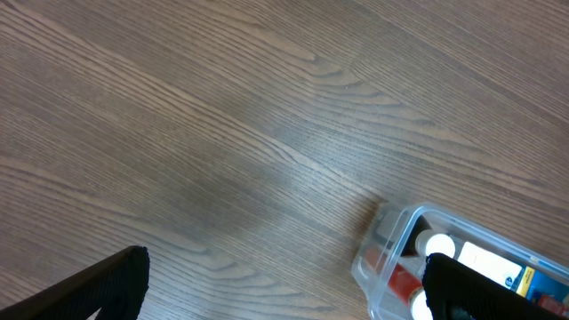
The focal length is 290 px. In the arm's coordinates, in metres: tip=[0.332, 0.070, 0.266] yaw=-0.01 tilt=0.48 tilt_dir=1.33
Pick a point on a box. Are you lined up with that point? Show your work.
Box: at (486, 241)
Going straight down, the gripper lands at: (259, 189)
Error right in the image ~ 0.316 m
Error up in the image ~ -0.073 m
Image right, in the arm's axes = (cos(yaw), sin(yaw)) = (cos(-0.01), sin(-0.01)) = (1.000, -0.010)
Image up, in the arm's axes = (-sin(yaw), cos(yaw)) = (0.010, 1.000)
Move = error right * image right + error up * image up = 0.316 * (1.000, -0.010) + (-0.073) * (0.010, 1.000) = (0.315, -0.076) m
Goal = tip + move = (0.332, 0.070) + (0.315, -0.076) = (0.647, -0.006) m
Distance to move = sqrt(0.315**2 + (-0.076)**2) = 0.324 m
Lined up (within 0.02 m)? 0.324 >= 0.02, so no
